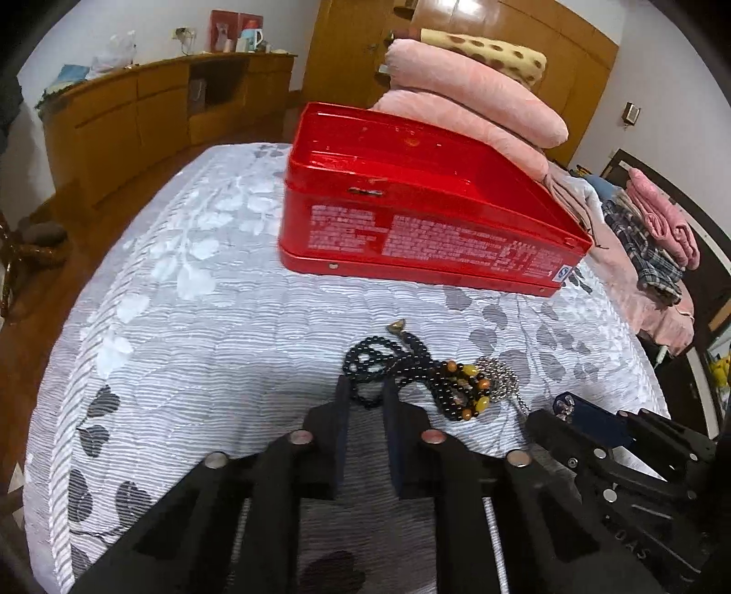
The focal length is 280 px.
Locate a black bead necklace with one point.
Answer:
(389,361)

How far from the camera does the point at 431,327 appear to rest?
0.164m

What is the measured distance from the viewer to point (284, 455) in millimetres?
70

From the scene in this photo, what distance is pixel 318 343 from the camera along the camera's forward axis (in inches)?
5.46

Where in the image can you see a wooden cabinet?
(151, 114)

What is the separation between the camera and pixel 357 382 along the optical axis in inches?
5.07

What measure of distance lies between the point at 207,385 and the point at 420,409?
0.092 metres

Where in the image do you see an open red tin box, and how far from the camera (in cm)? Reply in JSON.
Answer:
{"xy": [411, 206], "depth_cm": 13.9}

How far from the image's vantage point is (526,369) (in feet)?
0.526

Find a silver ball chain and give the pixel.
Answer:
(498, 373)

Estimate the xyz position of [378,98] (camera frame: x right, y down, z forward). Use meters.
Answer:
(0.160, -2.662, 2.759)

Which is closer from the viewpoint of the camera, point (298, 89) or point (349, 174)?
point (349, 174)

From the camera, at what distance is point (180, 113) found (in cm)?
100.3

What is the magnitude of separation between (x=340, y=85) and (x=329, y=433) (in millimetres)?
3961

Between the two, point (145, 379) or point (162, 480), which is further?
point (145, 379)

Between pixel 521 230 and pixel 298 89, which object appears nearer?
pixel 521 230

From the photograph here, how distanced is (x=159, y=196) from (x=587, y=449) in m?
0.351

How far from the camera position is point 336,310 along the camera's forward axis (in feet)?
0.511

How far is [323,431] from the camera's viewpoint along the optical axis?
0.271 ft

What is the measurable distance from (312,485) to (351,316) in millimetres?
101

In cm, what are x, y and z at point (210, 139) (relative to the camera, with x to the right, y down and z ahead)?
(-99.2, -109.8, 134.2)
